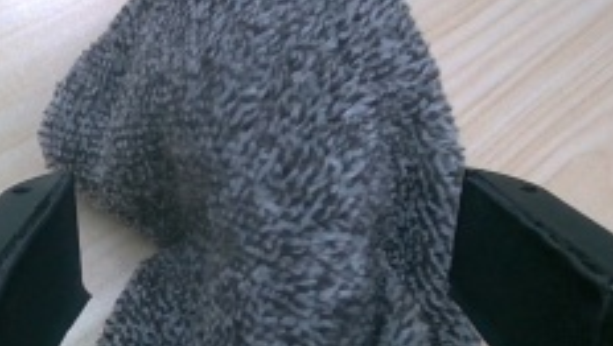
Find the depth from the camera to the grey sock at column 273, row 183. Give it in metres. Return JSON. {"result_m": 0.090}
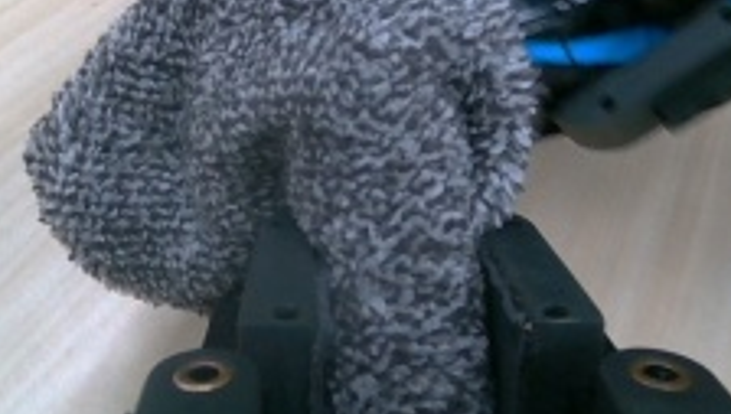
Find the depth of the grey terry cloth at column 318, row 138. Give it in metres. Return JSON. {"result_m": 0.090}
